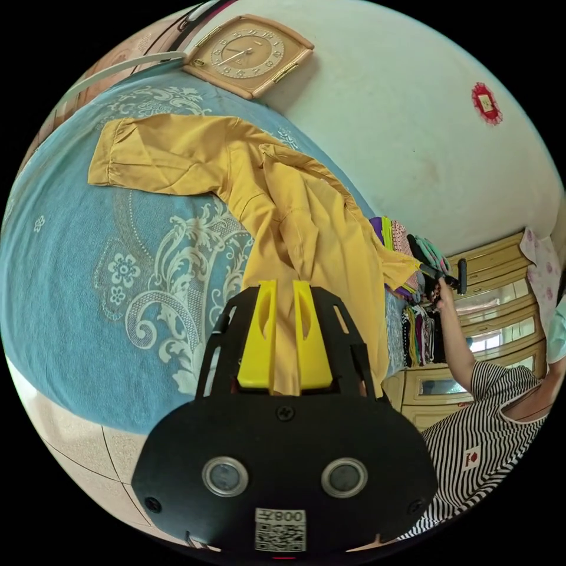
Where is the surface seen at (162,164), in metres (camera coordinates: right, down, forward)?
(-0.219, -0.221, 0.196)

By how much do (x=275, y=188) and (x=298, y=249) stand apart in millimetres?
175

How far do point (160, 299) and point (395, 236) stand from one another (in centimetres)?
112.9

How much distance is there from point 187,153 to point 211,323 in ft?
1.073

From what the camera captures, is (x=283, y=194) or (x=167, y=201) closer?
(x=167, y=201)

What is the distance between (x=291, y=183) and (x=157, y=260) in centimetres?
35.6

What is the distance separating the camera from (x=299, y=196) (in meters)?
0.366

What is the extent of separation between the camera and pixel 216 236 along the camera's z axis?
27.1cm

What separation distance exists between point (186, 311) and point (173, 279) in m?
0.050

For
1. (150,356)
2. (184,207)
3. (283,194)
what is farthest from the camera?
(283,194)

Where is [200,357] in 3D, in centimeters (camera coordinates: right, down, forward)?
(-11.8, 9.8, 20.4)

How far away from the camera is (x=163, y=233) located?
0.207 metres

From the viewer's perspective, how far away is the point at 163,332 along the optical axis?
0.183 metres

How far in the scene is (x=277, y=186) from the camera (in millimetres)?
379

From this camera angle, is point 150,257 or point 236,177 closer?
point 150,257

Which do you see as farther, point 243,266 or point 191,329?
point 243,266

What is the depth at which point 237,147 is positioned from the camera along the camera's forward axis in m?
0.302

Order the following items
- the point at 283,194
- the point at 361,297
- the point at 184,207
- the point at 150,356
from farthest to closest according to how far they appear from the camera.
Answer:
the point at 361,297 → the point at 283,194 → the point at 184,207 → the point at 150,356

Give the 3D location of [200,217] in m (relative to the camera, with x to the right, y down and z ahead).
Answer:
(-0.148, -0.124, 0.256)

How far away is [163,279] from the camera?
7.80 inches

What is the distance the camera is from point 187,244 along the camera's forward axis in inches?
9.04

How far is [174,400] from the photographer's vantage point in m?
0.165

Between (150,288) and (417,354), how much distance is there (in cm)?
135.8
